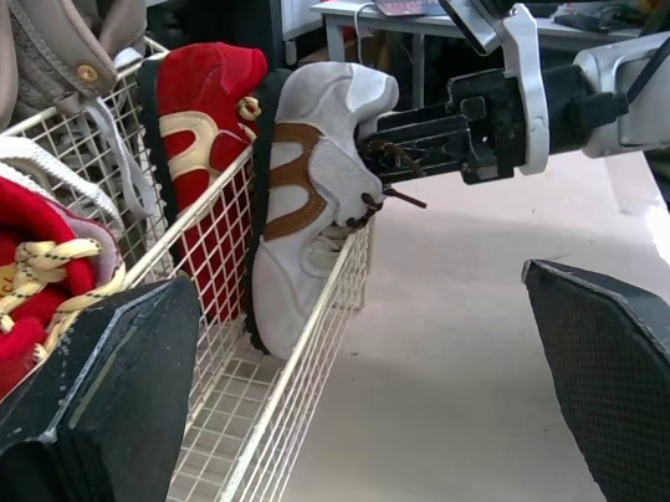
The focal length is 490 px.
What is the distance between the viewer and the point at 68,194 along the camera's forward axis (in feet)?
0.720

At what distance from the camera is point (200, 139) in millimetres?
266

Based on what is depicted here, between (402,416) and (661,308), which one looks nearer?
(661,308)

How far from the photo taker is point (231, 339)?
0.339 m

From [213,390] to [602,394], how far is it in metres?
0.259

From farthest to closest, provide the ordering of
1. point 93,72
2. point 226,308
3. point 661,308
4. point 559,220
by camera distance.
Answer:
point 559,220
point 226,308
point 93,72
point 661,308

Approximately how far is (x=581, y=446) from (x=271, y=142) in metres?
0.215

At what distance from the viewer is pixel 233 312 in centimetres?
32.5

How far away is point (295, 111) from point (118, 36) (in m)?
0.108

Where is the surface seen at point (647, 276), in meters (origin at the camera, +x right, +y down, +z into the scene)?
(0.249, 0.020, 0.399)

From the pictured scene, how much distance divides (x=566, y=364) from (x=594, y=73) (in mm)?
217

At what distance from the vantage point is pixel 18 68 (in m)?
0.210

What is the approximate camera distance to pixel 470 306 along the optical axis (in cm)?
37.5

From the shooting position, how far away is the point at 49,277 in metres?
0.156

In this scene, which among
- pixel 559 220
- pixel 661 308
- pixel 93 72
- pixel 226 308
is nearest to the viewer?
pixel 661 308

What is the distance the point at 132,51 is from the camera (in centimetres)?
27.1

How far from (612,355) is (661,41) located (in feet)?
0.797

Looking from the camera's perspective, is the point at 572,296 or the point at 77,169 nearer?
the point at 572,296

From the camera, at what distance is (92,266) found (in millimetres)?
164

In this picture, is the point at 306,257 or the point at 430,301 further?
the point at 430,301

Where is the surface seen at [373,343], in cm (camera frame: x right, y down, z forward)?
(2.7, 6.5, 34.7)

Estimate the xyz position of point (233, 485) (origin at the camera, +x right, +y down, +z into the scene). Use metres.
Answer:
(-0.029, 0.066, 0.136)

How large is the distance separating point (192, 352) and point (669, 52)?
26.7 cm
